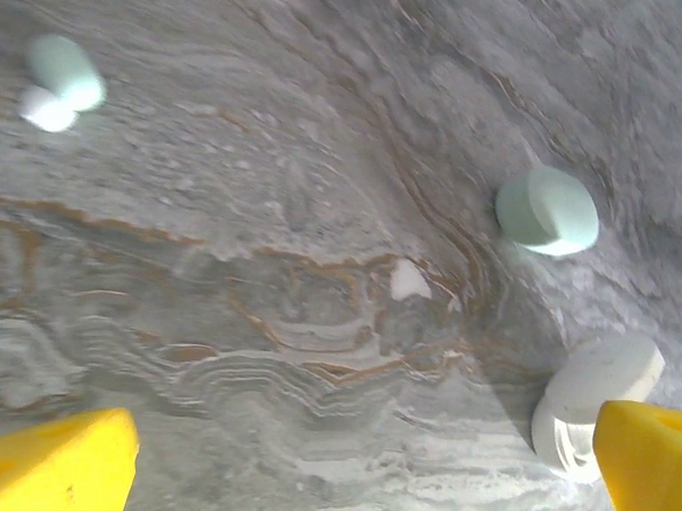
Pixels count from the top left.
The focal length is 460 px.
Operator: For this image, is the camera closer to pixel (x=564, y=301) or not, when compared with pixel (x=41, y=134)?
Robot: no
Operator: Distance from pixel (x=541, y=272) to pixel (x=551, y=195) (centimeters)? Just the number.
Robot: 4.6
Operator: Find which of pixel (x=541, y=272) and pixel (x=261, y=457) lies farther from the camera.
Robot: pixel (x=541, y=272)
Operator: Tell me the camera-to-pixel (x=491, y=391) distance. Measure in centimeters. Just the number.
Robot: 20.4
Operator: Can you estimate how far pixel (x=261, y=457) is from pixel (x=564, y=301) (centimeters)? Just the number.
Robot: 18.6
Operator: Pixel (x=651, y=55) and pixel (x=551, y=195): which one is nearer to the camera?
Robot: pixel (x=551, y=195)
